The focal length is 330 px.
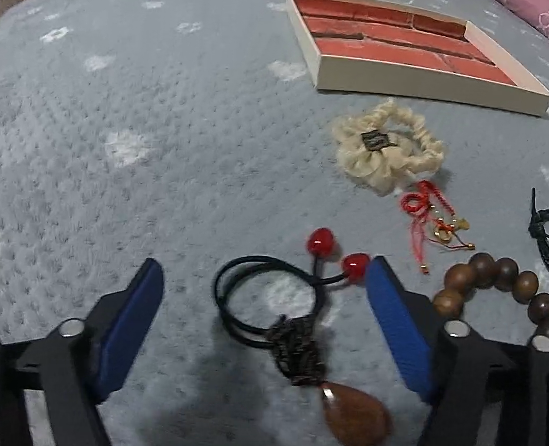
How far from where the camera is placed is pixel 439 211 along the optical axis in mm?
205

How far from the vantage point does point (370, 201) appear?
206 mm

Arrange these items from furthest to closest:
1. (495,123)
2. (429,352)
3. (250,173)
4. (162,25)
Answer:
(162,25) > (495,123) > (250,173) > (429,352)

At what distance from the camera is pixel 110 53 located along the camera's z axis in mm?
295

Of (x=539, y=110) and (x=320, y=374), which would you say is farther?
(x=539, y=110)

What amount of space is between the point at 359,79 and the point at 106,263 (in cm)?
25.1

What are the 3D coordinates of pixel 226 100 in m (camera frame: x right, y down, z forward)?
(-0.039, -0.099, 0.254)

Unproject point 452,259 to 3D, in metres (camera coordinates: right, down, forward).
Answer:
(0.110, 0.026, 0.183)

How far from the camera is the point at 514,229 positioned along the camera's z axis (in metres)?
0.201

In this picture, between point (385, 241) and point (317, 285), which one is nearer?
point (317, 285)

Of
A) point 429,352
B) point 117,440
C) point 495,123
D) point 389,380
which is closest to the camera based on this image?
point 429,352

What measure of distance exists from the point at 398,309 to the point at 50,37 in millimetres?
505

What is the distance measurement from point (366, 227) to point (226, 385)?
11.9 cm

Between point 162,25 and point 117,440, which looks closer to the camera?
point 117,440

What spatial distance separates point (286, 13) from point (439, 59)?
230 mm

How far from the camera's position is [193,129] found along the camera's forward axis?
23.0cm

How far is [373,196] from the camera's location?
209 millimetres

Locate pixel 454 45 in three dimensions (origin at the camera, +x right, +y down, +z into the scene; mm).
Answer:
(290, -269, 408)

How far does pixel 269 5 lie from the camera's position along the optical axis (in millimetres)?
428

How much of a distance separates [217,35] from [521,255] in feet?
1.239

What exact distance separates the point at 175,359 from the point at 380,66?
27.3 centimetres

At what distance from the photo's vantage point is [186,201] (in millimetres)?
191

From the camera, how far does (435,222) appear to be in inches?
7.82
